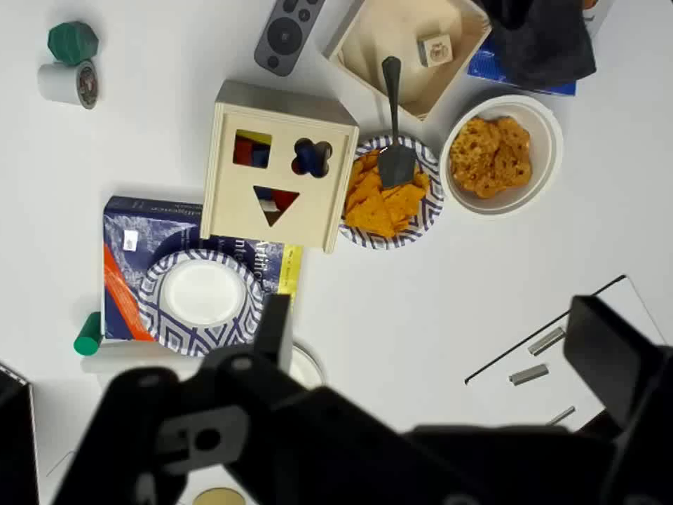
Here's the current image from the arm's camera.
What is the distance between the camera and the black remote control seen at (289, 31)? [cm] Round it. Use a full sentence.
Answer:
The black remote control seen at (289, 31) has a depth from the camera of 58 cm.
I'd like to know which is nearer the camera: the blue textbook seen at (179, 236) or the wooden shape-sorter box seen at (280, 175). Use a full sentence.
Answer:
Of the blue textbook seen at (179, 236) and the wooden shape-sorter box seen at (280, 175), the shallower in depth is the wooden shape-sorter box.
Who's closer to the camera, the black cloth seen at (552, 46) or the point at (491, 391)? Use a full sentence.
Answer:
Out of the black cloth seen at (552, 46) and the point at (491, 391), closest to the camera is the black cloth seen at (552, 46).
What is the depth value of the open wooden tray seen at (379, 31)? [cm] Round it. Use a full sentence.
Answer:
The camera's distance to the open wooden tray seen at (379, 31) comes out to 59 cm.
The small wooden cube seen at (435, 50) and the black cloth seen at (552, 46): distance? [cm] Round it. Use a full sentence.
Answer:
The distance from the small wooden cube seen at (435, 50) to the black cloth seen at (552, 46) is 12 cm.
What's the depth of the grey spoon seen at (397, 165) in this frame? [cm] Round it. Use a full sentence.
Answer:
In this image, the depth of the grey spoon seen at (397, 165) is roughly 64 cm.
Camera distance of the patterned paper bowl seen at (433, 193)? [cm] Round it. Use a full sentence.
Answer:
Looking through the camera, the patterned paper bowl seen at (433, 193) is about 66 cm away.
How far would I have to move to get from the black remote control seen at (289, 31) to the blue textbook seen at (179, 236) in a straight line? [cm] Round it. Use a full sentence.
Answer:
In the real scene, the black remote control seen at (289, 31) and the blue textbook seen at (179, 236) are separated by 28 cm, point to point.
